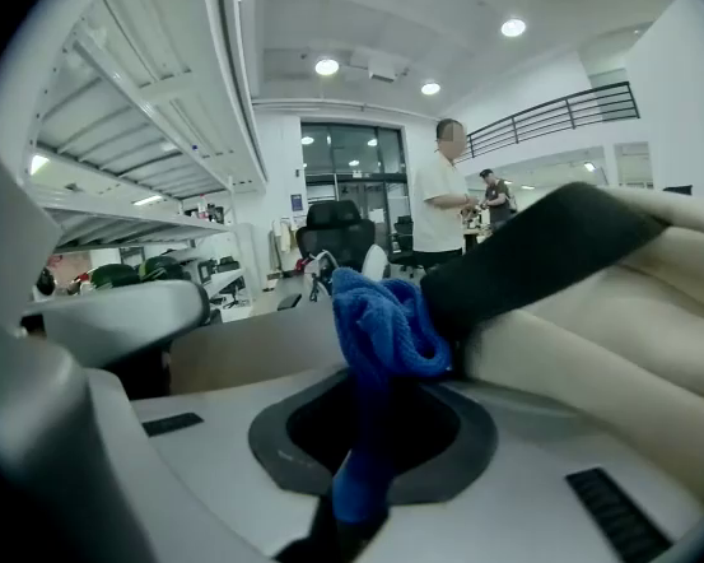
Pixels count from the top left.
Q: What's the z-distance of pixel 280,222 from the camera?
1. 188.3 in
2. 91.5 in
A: 1
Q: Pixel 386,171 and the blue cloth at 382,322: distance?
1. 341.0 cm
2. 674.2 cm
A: 2
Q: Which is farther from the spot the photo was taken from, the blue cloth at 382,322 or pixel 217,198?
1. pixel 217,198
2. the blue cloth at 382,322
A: 1
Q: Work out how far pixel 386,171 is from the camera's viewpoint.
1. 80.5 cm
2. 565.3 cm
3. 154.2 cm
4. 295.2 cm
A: 2
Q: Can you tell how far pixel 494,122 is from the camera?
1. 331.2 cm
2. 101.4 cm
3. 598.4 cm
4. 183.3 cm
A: 1
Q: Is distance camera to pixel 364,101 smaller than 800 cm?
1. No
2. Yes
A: 2
